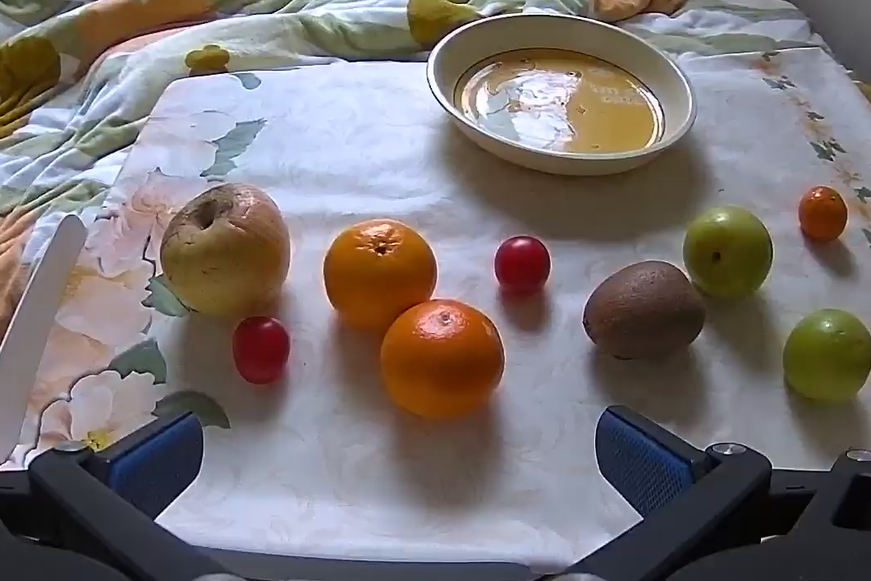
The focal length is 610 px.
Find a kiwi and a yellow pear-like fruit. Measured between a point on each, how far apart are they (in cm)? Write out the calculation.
Kiwi: pixel (644, 311), depth ≈ 28.1 cm
Yellow pear-like fruit: pixel (225, 249), depth ≈ 29.3 cm
Offset in the image plane ≈ 20.7 cm
Depth offset = 29.3 − 28.1 = 1.2 cm
Distance = √(offset in the image plane² + depth offset²) = √(20.7² + 1.2²) = 20.7 cm
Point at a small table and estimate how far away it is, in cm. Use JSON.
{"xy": [367, 490], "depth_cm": 26.8}
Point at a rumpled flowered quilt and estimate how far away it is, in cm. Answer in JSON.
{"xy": [153, 13], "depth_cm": 89.3}
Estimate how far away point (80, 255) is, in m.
0.360
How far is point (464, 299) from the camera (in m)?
0.335
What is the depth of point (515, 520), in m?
0.253
